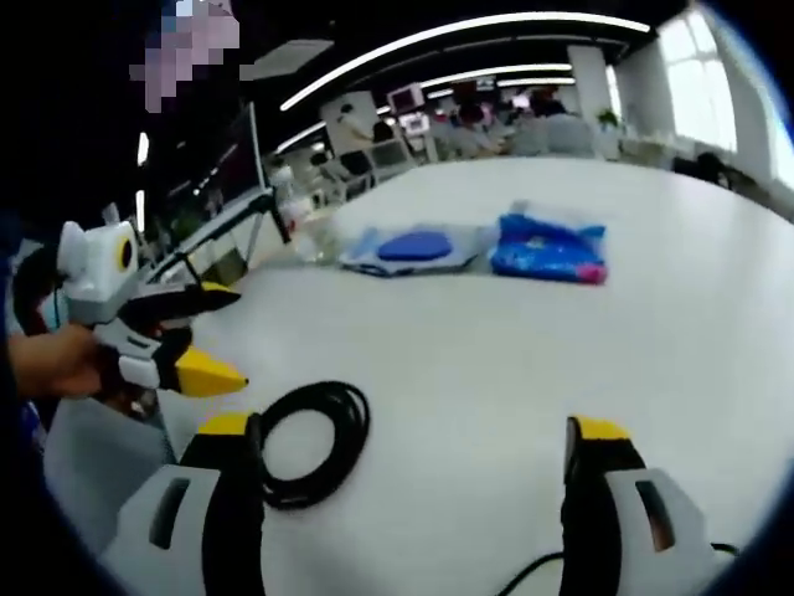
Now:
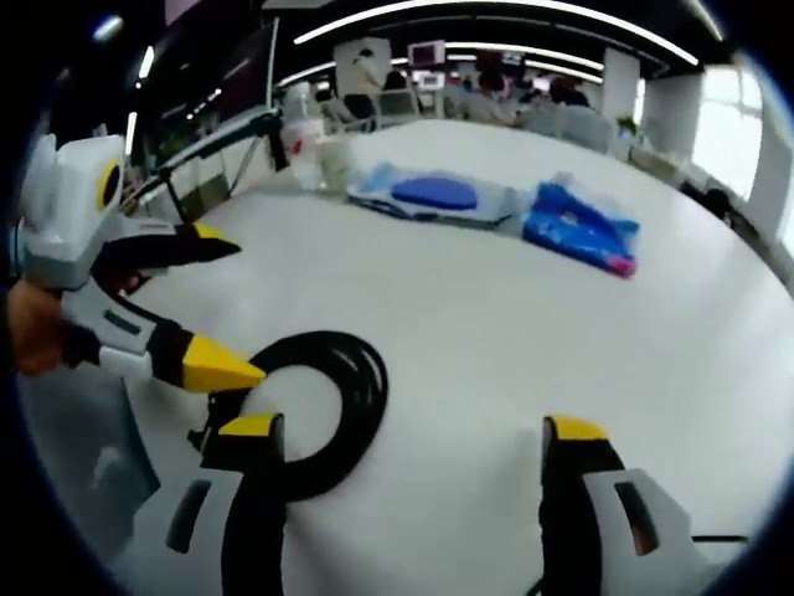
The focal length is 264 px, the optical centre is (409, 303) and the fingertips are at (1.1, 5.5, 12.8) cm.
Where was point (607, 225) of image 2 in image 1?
[574, 237]
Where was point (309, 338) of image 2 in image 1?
[312, 388]
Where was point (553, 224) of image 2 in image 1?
[519, 252]
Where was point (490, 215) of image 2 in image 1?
[460, 258]
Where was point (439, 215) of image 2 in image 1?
[415, 268]
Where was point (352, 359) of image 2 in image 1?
[340, 398]
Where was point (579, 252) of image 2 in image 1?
[547, 273]
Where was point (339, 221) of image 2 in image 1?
[334, 288]
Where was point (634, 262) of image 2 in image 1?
[605, 267]
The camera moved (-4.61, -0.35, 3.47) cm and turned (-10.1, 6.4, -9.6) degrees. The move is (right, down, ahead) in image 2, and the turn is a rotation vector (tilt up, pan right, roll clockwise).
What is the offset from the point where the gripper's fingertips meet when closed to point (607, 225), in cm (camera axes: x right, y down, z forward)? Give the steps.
Same point in image 1: (574, 237)
Lens distortion: too large to triangulate
Depth ~ 22.1 cm
Right of the camera ~ 21.8 cm
Down from the camera ~ -8.6 cm
Offset = (right, down, depth) - fingertips = (21.8, -8.6, 22.1) - (1.1, 5.5, 12.8) = (20.7, -14.1, 9.3) cm
Between the fingers? no
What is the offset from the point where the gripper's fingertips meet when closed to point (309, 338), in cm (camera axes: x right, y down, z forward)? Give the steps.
Same point in image 1: (312, 388)
Lens distortion: too large to triangulate
Depth ~ 16.6 cm
Right of the camera ~ -6.6 cm
Down from the camera ~ 2.3 cm
Offset = (right, down, depth) - fingertips = (-6.6, 2.3, 16.6) - (1.1, 5.5, 12.8) = (-7.7, -3.2, 3.8) cm
Between the fingers? no
